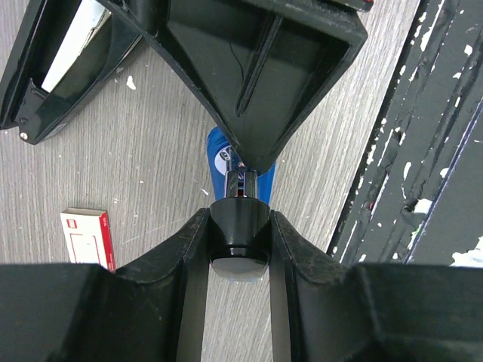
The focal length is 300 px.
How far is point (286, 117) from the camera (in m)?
0.118
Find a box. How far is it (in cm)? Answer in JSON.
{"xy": [86, 226], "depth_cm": 26.7}
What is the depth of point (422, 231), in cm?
23.8
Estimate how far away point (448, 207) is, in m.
0.229
